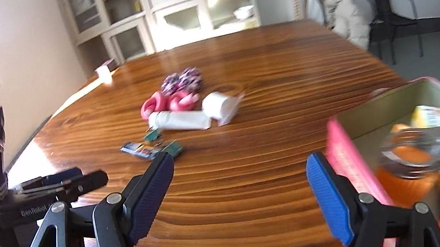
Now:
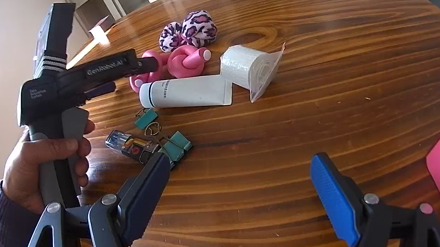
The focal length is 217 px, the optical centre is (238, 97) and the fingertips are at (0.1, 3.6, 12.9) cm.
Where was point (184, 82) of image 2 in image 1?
[179, 115]
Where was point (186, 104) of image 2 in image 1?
[180, 128]
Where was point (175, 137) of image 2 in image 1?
[173, 143]
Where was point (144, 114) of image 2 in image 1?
[151, 132]
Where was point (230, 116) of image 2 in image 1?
[208, 135]
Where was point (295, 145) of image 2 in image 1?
[245, 149]
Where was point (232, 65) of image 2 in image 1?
[210, 105]
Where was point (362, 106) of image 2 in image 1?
[287, 128]
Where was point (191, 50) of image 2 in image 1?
[185, 94]
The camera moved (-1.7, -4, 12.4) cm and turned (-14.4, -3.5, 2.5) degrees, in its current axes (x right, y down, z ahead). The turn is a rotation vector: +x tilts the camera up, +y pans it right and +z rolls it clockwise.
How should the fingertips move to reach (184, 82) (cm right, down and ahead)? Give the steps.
Same point in image 1: (179, 115)
Lens distortion: small
Without the rotation = (179, 115) rotated by (14.4, 3.5, -2.5) degrees = (192, 62)
Shift in y = 62 - 82 = -20 px
Pixels from centre = 62 - 97 = -35 px
Depth = (focal length * move down - pixels from centre * move ahead) / shift = (217 * (-4) - (-35) * 12.4) / (-20) = (-868 - (-434)) / (-20) = -434 / (-20) = 21.7 cm
Right of the camera = (x - centre x) * depth / focal length = (184 - 238) * 21.7 / 217 = -5.4 cm
Down from the camera = (y - centre y) * depth / focal length = (82 - 97) * 21.7 / 217 = -1.5 cm
Offset = (right, down, depth) - fingertips = (-5.4, -1.5, 21.7) - (0.1, 3.6, 12.9) = (-5.5, -5.1, 8.8) cm
Between the fingers? no
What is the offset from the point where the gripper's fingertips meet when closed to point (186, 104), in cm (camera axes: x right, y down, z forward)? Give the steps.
Same point in image 1: (180, 128)
Lens distortion: too large to triangulate
Depth by eye ≈ 21.1 cm
Right of the camera = (x - centre x) * depth / focal length = (186 - 238) * 21.1 / 217 = -5.1 cm
Down from the camera = (y - centre y) * depth / focal length = (104 - 97) * 21.1 / 217 = 0.7 cm
Offset = (right, down, depth) - fingertips = (-5.1, 0.7, 21.1) - (0.1, 3.6, 12.9) = (-5.2, -2.9, 8.2) cm
Between the fingers? no
